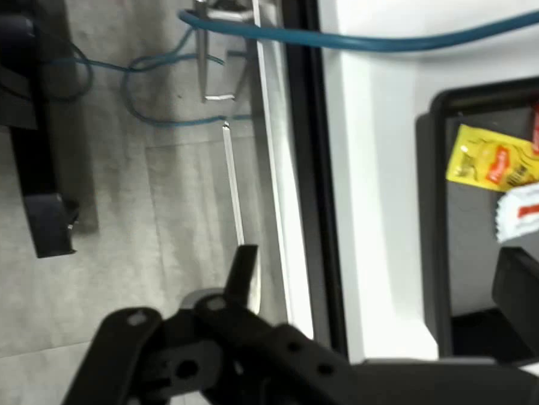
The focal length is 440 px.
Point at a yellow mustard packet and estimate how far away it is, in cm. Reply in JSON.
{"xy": [497, 164], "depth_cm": 28.7}
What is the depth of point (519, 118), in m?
0.290
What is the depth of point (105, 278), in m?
1.131
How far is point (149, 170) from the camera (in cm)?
111.4
